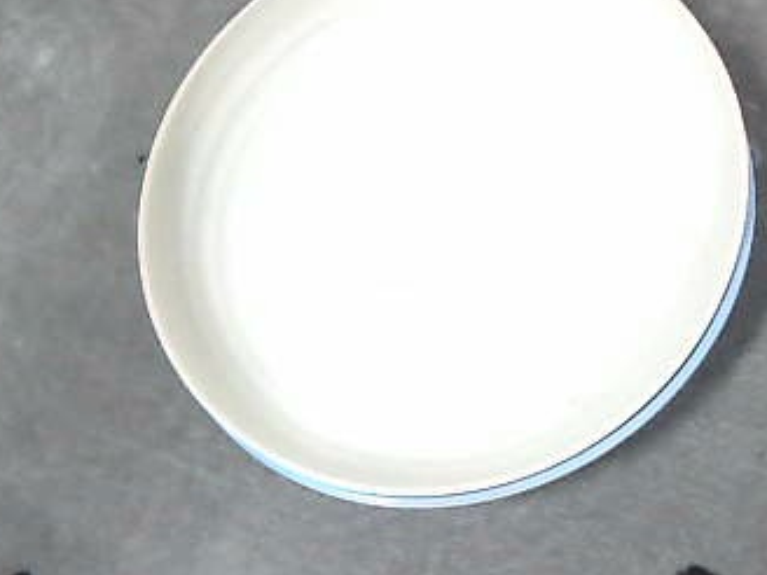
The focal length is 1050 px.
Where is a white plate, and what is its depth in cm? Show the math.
Position in the image: (450, 197)
Edge pixels: (166, 352), (724, 73)
Apparent span = sqrt((724 - 166)^2 + (352 - 73)^2) = 624 px
Physical span: about 20.2 cm
Depth = focal length * physical span / apparent span = 1050 * 20.2 / 624 = 34.0 cm
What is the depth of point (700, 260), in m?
0.329
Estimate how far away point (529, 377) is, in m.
0.341
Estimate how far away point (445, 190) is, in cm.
37.7
